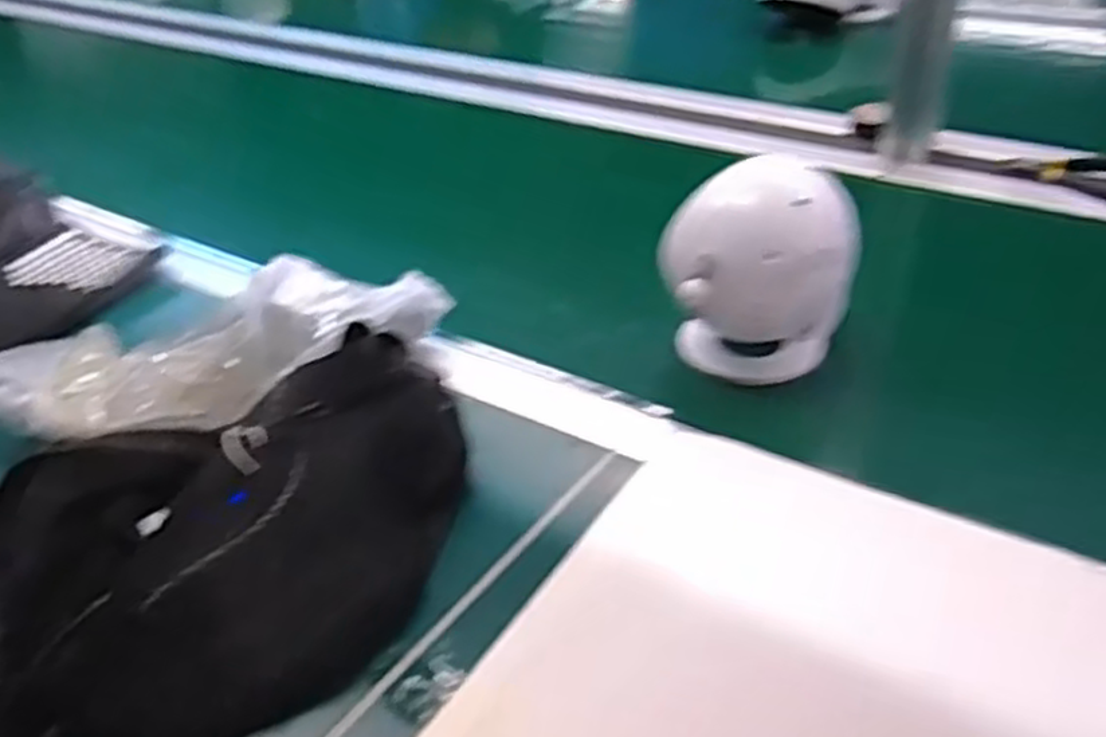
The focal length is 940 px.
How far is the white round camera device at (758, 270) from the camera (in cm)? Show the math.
Endpoints: (758, 155), (758, 386)
Real size: about 14.8 cm
Size in pixels = 386 - 155 = 231 px
Distance from the camera = focal length * real size / size in pixels = 940 * 14.8 / 231 = 60.2 cm
